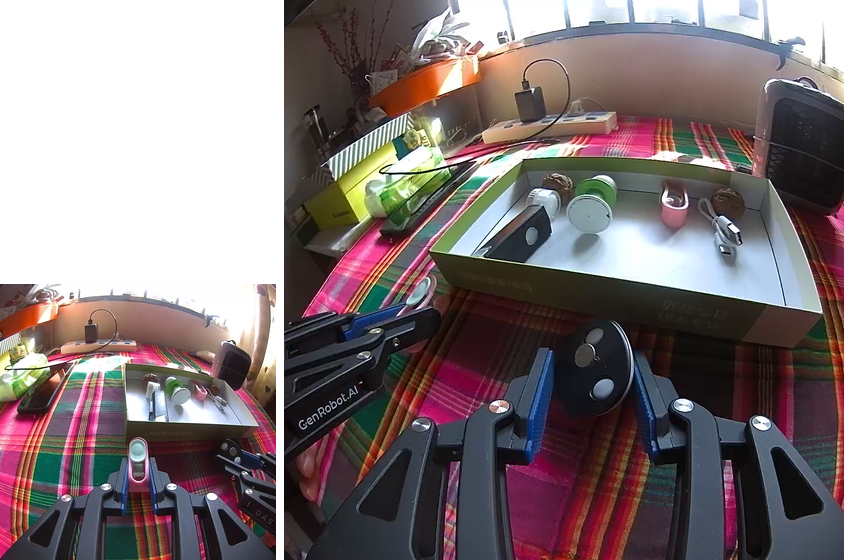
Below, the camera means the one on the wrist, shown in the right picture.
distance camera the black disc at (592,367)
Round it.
Approx. 10 centimeters.
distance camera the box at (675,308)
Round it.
Approx. 12 centimeters.
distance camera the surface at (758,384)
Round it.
Approx. 10 centimeters.
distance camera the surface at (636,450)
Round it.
Approx. 10 centimeters.
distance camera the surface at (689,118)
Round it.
Approx. 43 centimeters.
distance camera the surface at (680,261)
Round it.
Approx. 17 centimeters.
